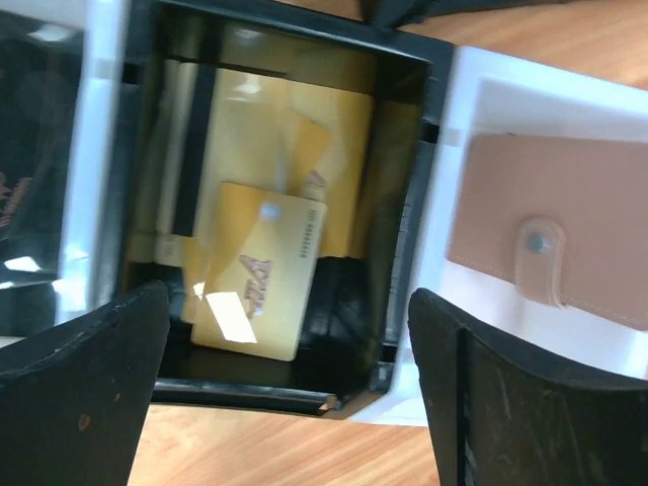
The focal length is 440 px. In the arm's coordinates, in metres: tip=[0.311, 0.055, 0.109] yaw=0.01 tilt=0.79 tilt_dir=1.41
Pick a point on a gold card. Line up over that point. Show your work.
Gold card: pixel (250, 306)
Going straight down, the gripper lands at: (270, 261)
Offset right in the image ≈ -0.010 m
Offset up in the image ≈ -0.023 m
Image right, in the arm's axes = (cos(yaw), sin(yaw)) = (cos(0.01), sin(0.01)) = (1.000, 0.010)
Image up, in the arm's axes = (-sin(yaw), cos(yaw)) = (-0.010, 1.000)
Move = offset right × image right + offset up × image up = -0.010 × (1.000, 0.010) + (-0.023) × (-0.010, 1.000) = (-0.010, -0.023) m
Target = tip + move = (0.311, 0.055) + (-0.010, -0.023) = (0.301, 0.032) m
Distance to move = √((-0.010)² + (-0.023)²) = 0.025 m
Lined up to begin with (within 0.02 m)? 0.025 ≥ 0.02, so no
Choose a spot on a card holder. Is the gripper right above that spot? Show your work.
Card holder: pixel (587, 215)
Going straight down, the gripper lands at: (270, 261)
Offset right in the image ≈ 0.136 m
Offset up in the image ≈ 0.025 m
Image right, in the arm's axes = (cos(yaw), sin(yaw)) = (cos(0.01), sin(0.01)) = (1.000, 0.010)
Image up, in the arm's axes = (-sin(yaw), cos(yaw)) = (-0.010, 1.000)
Move = offset right × image right + offset up × image up = 0.136 × (1.000, 0.010) + 0.025 × (-0.010, 1.000) = (0.136, 0.026) m
Target = tip + move = (0.311, 0.055) + (0.136, 0.026) = (0.447, 0.081) m
Distance to move = √(0.136² + 0.026²) = 0.138 m
Lined up (within 0.02 m)? 0.138 ≥ 0.02, so no
